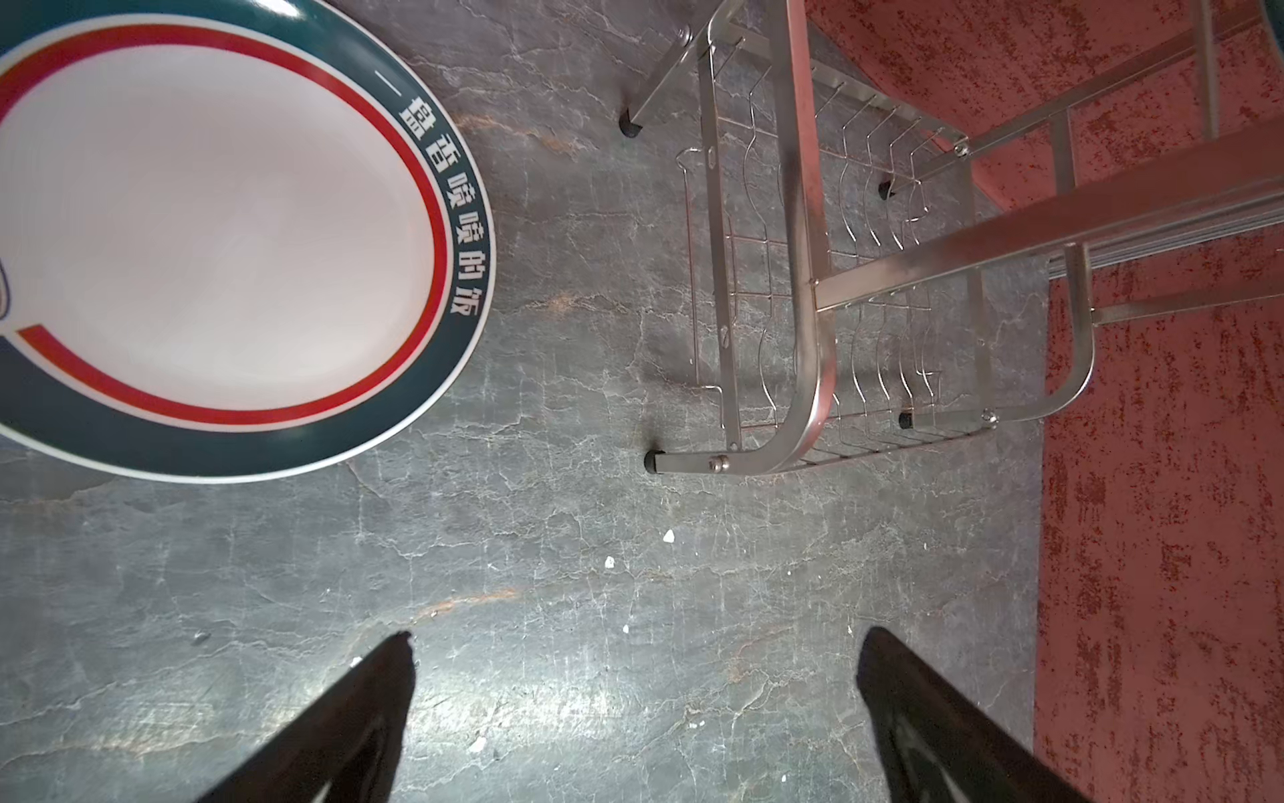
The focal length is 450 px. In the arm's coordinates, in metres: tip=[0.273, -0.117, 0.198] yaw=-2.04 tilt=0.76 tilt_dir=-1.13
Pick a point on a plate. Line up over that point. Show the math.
Plate: at (247, 246)
Spot straight below the gripper: (471, 526)
Error right in the picture: about -0.101 m
Error up in the picture: about 0.122 m
Picture right, in the arm's axes = (cos(yaw), sin(yaw)) = (cos(-2.04), sin(-2.04)) = (-0.452, -0.892)
Picture up, in the arm's axes = (-sin(yaw), cos(yaw)) = (0.892, -0.452)
Move = error right * picture right + error up * picture up = -0.101 * (-0.452, -0.892) + 0.122 * (0.892, -0.452) = (0.154, 0.035) m
Goal = tip + move = (0.273, -0.117) + (0.154, 0.035) = (0.427, -0.082) m
Length of the move = sqrt(0.154^2 + 0.035^2) = 0.158 m
Lined up already (within 0.02 m)? 0.158 >= 0.02, so no
